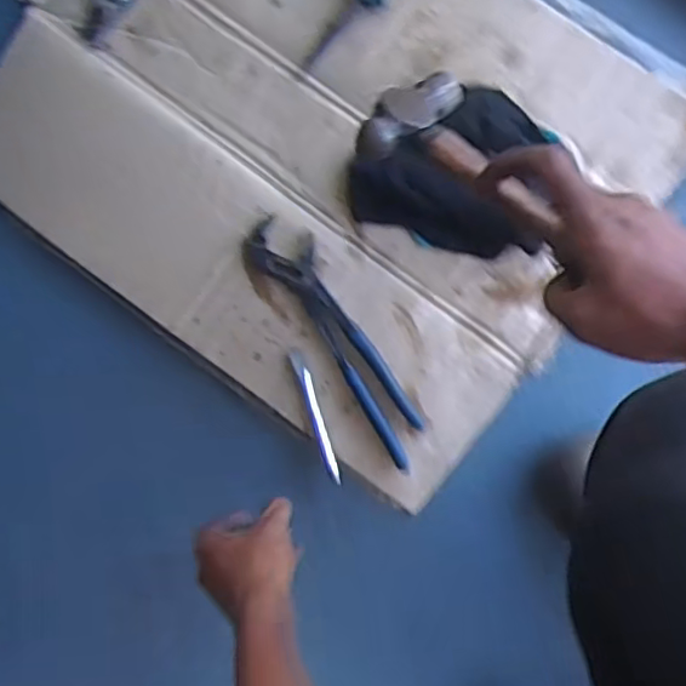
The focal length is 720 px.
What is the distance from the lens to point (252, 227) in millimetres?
682

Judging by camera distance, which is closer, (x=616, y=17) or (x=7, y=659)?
(x=616, y=17)

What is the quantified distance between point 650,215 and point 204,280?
1.376 feet

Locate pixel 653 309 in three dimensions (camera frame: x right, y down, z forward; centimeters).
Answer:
(16.8, -1.8, 39.1)

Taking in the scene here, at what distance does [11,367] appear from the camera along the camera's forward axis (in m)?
0.793

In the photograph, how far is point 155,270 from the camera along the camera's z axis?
698mm

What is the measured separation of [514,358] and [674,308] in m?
0.283

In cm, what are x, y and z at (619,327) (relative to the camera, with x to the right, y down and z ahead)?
(15.5, -0.8, 40.5)

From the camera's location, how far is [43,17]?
714 millimetres

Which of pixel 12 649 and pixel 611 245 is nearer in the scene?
pixel 611 245

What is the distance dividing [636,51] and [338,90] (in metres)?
0.270

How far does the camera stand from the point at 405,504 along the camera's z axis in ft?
2.230

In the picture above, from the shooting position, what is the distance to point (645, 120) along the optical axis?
2.088 feet

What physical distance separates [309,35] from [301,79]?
0.135 ft

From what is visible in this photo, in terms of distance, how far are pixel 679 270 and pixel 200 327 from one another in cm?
44.4

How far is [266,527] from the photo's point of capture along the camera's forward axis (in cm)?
58.3

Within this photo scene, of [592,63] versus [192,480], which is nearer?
[592,63]

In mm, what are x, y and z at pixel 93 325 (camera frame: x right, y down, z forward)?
(-281, -20, 817)

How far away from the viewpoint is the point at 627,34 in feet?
2.123

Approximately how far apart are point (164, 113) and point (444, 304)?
32.7cm

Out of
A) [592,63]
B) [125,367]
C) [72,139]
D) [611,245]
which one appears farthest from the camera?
[125,367]

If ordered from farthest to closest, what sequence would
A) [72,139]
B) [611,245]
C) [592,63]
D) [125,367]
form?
[125,367] > [72,139] > [592,63] > [611,245]

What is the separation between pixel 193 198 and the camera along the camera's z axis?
0.694 meters
